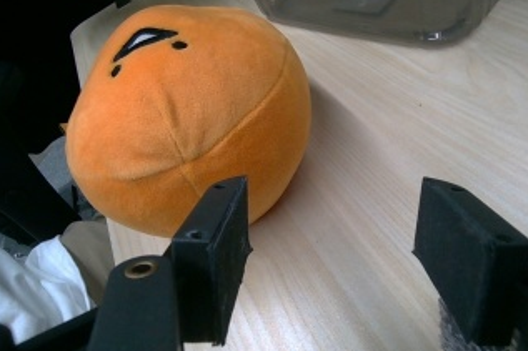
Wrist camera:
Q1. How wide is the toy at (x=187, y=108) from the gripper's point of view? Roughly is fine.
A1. Maybe 4 inches.

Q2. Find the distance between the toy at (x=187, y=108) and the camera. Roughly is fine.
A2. Its depth is about 5 inches.

